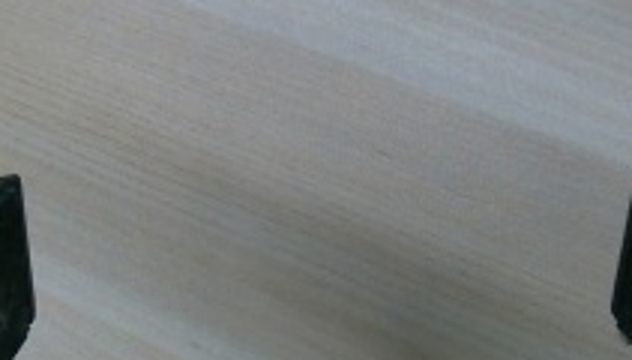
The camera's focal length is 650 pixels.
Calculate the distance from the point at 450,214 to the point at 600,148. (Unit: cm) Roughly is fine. 4
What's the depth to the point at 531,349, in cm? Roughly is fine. 15
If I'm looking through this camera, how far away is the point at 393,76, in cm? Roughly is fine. 16
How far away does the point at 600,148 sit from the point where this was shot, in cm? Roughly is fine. 15
